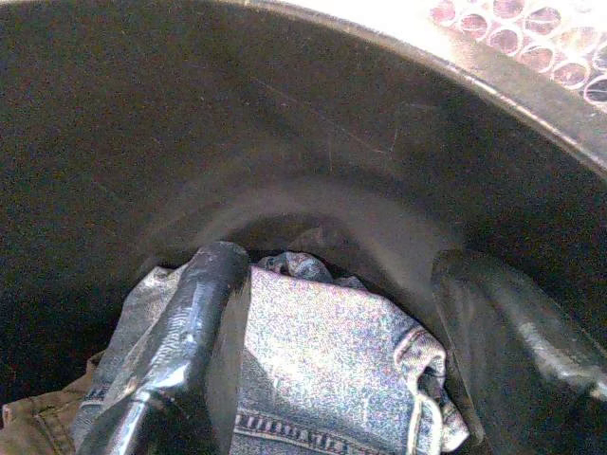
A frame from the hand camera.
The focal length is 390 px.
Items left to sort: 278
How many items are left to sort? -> There are 278 items left to sort.
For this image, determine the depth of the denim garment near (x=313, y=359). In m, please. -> 0.207 m.
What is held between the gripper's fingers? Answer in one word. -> Nothing
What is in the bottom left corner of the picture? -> It is a piece of brown fabric with stitching.
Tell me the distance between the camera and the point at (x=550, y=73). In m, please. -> 0.099 m.
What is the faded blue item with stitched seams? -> It is a denim garment.
